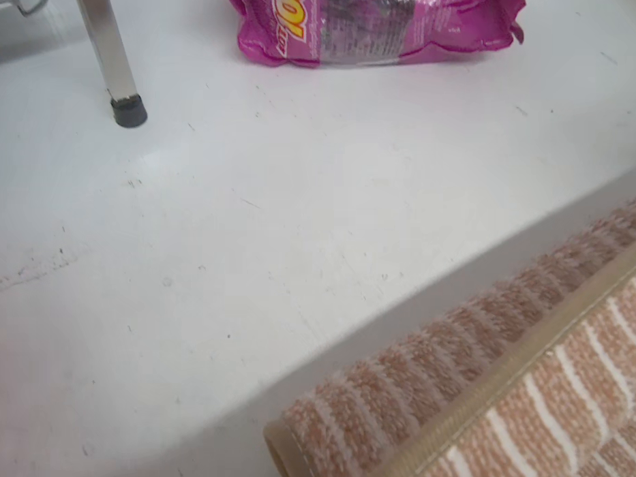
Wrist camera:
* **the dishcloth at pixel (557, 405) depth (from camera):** 14 cm.
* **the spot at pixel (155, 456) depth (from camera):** 17 cm.
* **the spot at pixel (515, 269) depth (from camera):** 22 cm.
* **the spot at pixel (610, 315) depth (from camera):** 15 cm.
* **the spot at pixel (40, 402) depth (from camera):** 17 cm.
